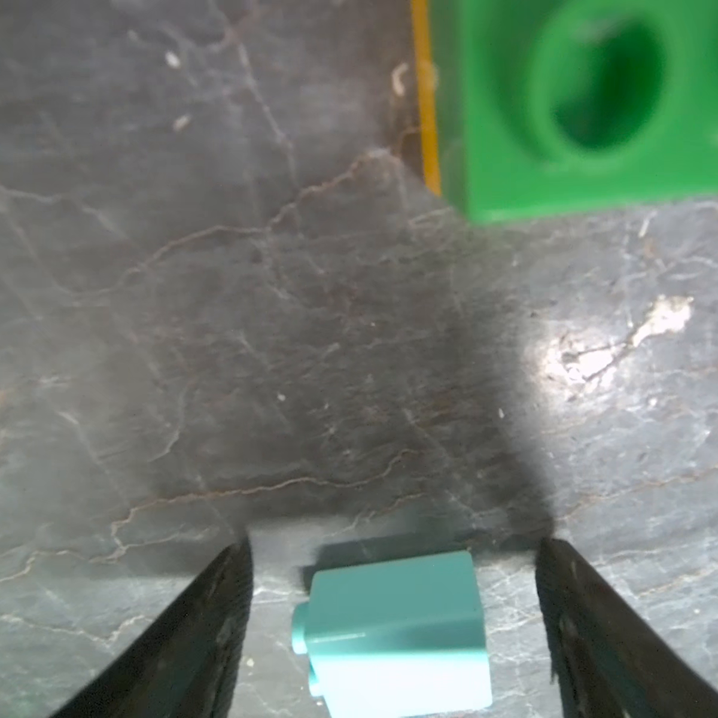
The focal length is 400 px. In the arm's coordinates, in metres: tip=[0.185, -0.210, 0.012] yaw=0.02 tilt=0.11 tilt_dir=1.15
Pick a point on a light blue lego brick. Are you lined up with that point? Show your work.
Light blue lego brick: at (397, 627)
Where the gripper would land: (395, 570)
Offset right in the image ≈ 0.000 m
Offset up in the image ≈ -0.001 m
Image right, in the arm's axes = (cos(yaw), sin(yaw)) = (cos(0.02), sin(0.02)) = (1.000, 0.020)
Image up, in the arm's axes = (-sin(yaw), cos(yaw)) = (-0.020, 1.000)
Move = offset right * image right + offset up * image up = 0.000 * (1.000, 0.020) + (-0.001) * (-0.020, 1.000) = (0.000, -0.001) m
Goal = tip + move = (0.185, -0.210) + (0.000, -0.001) = (0.185, -0.211) m
Distance to move = sqrt(0.000^2 + (-0.001)^2) = 0.001 m
Lined up (within 0.02 m)? 0.001 < 0.02, so yes
